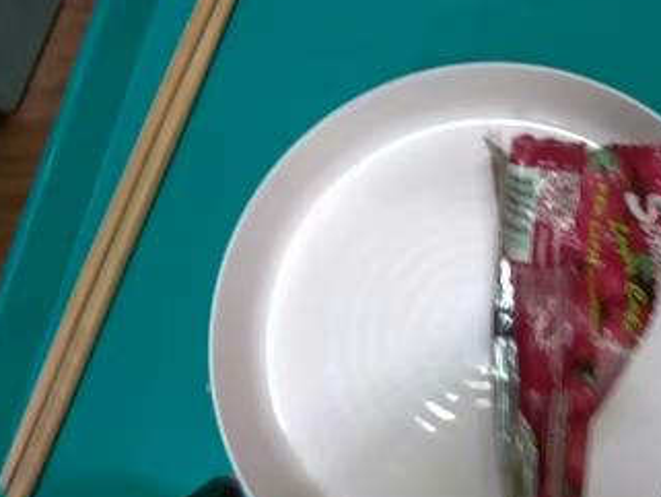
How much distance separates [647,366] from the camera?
0.210 m

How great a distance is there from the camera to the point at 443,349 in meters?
0.235

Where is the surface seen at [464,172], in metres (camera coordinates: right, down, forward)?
(0.049, -0.028, 0.241)

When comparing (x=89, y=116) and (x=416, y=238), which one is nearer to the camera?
(x=416, y=238)

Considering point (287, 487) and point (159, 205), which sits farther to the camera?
point (159, 205)

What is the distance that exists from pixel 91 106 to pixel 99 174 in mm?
28

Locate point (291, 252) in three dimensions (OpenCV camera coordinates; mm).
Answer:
(-13, 2, 253)

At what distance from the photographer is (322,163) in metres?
0.249

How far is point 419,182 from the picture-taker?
245 millimetres

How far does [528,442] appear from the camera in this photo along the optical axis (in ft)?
0.666

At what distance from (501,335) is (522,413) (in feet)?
0.090

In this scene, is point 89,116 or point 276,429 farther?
point 89,116

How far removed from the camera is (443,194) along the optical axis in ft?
0.796

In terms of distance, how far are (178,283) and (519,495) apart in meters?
0.153

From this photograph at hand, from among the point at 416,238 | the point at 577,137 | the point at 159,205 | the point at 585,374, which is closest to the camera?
the point at 585,374

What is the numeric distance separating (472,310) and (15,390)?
184mm

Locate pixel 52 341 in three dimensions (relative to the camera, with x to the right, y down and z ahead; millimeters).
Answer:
(-109, 37, 288)

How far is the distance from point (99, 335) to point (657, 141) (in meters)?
0.223

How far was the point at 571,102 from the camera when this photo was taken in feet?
0.728

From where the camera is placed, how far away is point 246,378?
0.247 metres

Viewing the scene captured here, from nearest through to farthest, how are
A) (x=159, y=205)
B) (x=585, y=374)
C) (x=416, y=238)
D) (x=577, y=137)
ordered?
(x=585, y=374)
(x=577, y=137)
(x=416, y=238)
(x=159, y=205)

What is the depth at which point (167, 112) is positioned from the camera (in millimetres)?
287

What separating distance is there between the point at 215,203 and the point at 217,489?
19.7cm
